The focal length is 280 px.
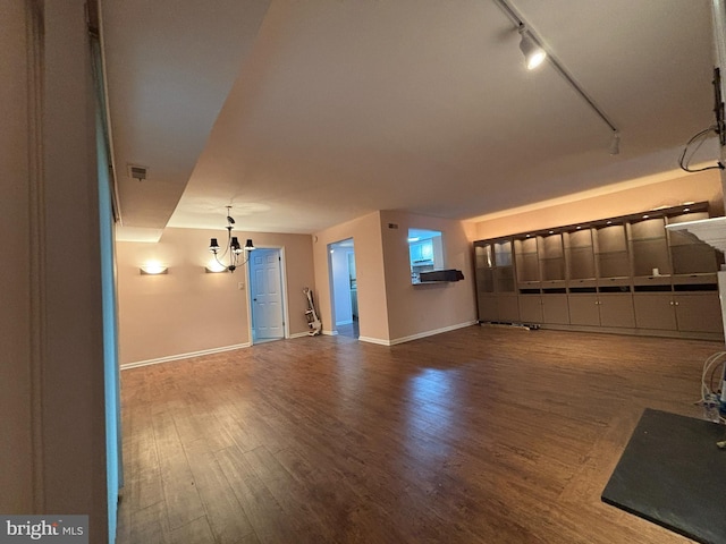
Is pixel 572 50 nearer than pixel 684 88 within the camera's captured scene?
Yes

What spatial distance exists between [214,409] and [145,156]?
8.01ft

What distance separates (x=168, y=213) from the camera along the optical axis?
3.58 metres

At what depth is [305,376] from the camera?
3863mm

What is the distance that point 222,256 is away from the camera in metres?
6.03

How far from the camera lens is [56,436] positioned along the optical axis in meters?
0.67

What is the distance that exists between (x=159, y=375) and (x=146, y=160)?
3.56 metres

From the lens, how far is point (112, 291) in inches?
69.1

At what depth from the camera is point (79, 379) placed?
701mm

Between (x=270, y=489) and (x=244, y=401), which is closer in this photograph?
(x=270, y=489)

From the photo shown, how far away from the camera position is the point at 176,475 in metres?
1.92

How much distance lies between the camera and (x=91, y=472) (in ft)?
2.33

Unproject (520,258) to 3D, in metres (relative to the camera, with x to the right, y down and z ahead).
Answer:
(3.56, -0.30, 6.41)

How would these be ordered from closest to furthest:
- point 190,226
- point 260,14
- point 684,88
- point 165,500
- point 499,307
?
point 260,14 < point 165,500 < point 684,88 < point 190,226 < point 499,307

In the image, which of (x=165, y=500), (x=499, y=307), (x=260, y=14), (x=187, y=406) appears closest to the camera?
(x=260, y=14)

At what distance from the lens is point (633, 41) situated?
1.73 m

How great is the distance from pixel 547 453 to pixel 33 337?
2.57 metres

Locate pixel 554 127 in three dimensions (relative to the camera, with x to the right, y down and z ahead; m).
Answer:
(1.83, -1.38, 2.71)

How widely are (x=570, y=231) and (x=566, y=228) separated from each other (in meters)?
0.09

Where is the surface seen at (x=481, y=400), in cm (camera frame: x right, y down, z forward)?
(115, 125, 276)

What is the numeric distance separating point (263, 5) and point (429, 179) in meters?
3.15

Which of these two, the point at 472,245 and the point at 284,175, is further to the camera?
the point at 472,245

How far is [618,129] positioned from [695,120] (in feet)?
2.09
